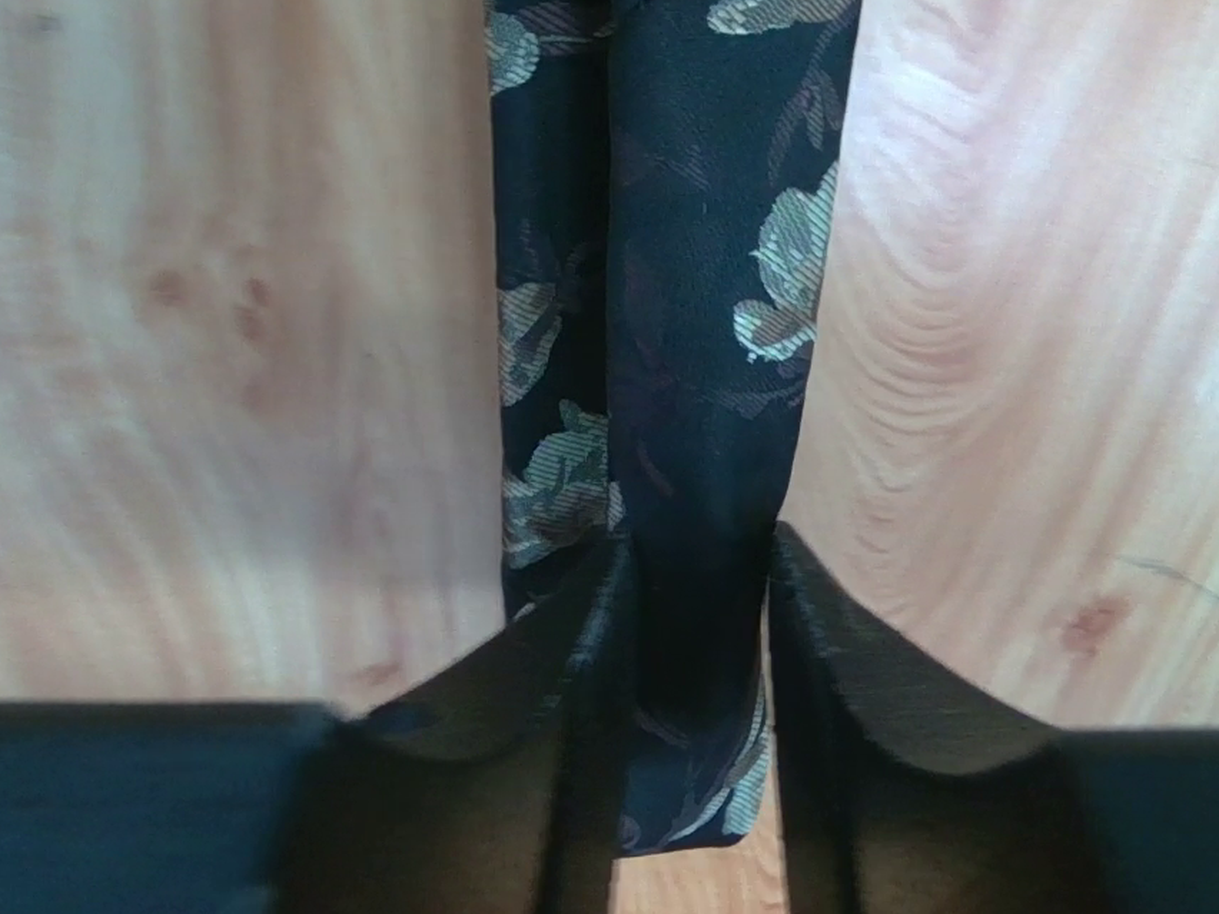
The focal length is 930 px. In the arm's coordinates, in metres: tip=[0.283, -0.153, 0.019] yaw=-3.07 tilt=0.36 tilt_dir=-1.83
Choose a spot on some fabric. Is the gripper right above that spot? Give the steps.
Fabric: pixel (668, 9)
Where the gripper would land: (705, 549)
Offset right in the image: about -0.005 m
Offset up in the image: about 0.081 m
Image right, in the arm's axes = (cos(yaw), sin(yaw)) = (cos(-3.07), sin(-3.07)) = (-0.997, -0.072)
Image up, in the arm's axes = (-sin(yaw), cos(yaw)) = (0.072, -0.997)
Move = offset right * image right + offset up * image up = -0.005 * (-0.997, -0.072) + 0.081 * (0.072, -0.997) = (0.011, -0.080) m
Goal = tip + move = (0.283, -0.153) + (0.011, -0.080) = (0.294, -0.233) m
Distance to move = sqrt(0.011^2 + (-0.080)^2) = 0.081 m
Lined up (within 0.02 m)? 0.081 >= 0.02, so no
